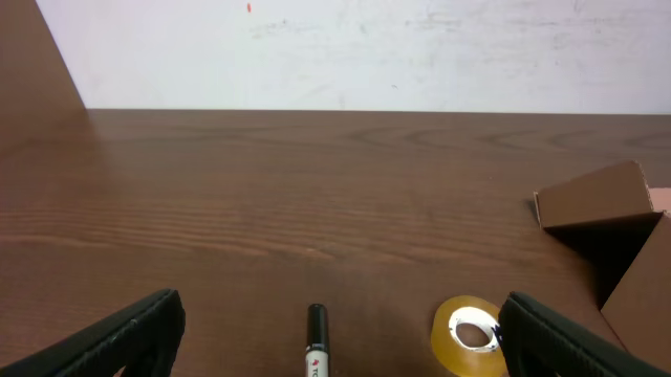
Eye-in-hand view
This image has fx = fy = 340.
- Depth estimate for the spot at pixel column 347, row 199, please. Use cm. Format: JSON
- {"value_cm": 39.4}
- Give me the depth of the spot at pixel column 212, row 62. Use cm. Format: JSON
- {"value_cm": 58.5}
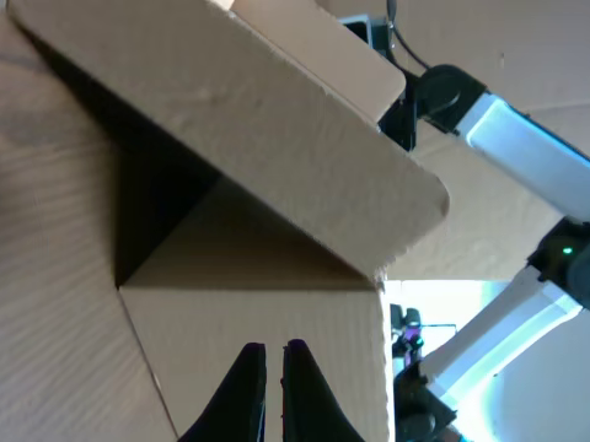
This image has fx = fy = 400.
- Depth estimate for the spot at pixel column 202, row 41, please. Use cm. Format: JSON
- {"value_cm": 10.0}
- Give me the depth of the spot at pixel column 279, row 19. Use cm. Format: JSON
- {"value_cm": 28.0}
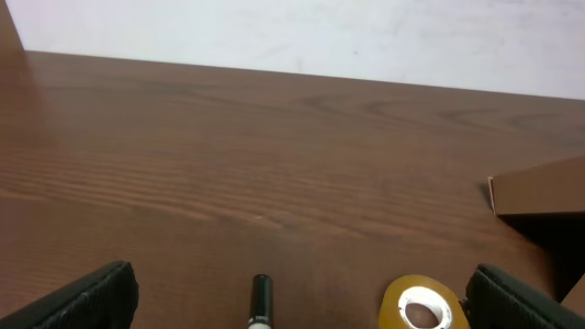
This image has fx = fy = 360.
- Depth estimate for the spot at pixel column 403, row 298, please. Use cm. Format: JSON
- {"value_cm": 24.6}
- Give me the depth of the spot at pixel column 443, row 75. Use cm. Format: JSON
- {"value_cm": 56.5}
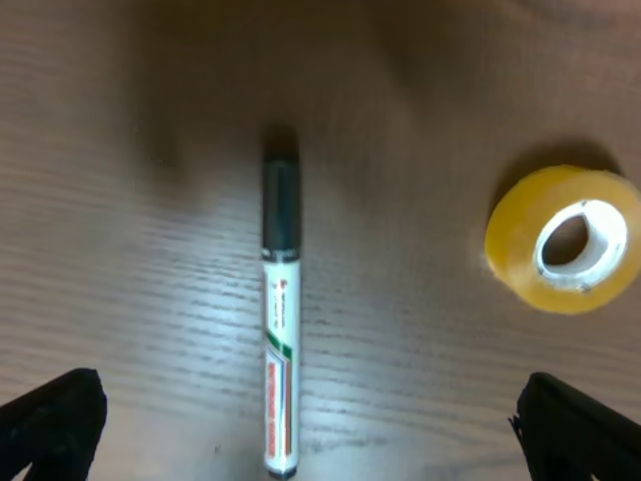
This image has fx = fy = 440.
- Depth estimate for the spot at pixel column 357, row 231, please. Use cm. Format: JSON
- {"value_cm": 17.2}
- Give me the depth of the spot at pixel column 334, row 293. Use cm. Format: JSON
- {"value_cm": 17.8}
